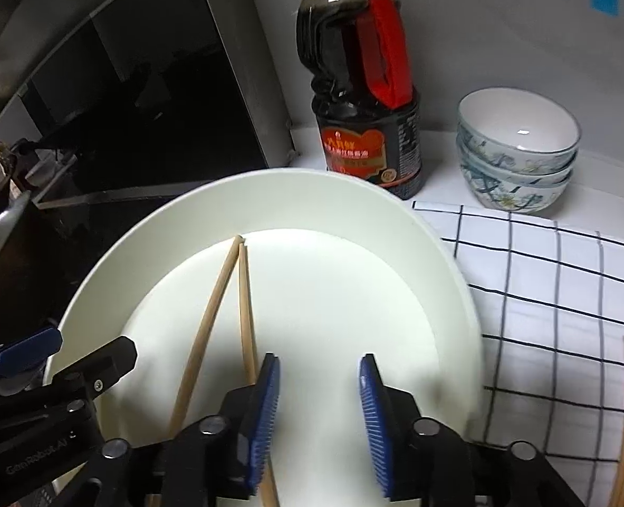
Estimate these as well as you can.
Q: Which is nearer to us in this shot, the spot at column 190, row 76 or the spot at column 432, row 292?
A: the spot at column 432, row 292
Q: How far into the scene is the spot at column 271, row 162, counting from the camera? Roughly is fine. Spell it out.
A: thirty-eight centimetres
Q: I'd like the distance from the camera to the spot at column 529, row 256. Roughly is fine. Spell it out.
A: twenty-three centimetres
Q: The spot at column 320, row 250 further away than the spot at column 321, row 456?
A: yes
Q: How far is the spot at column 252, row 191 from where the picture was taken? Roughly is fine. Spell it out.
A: twenty-seven centimetres
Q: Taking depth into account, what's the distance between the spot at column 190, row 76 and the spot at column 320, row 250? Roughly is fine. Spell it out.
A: twenty-four centimetres
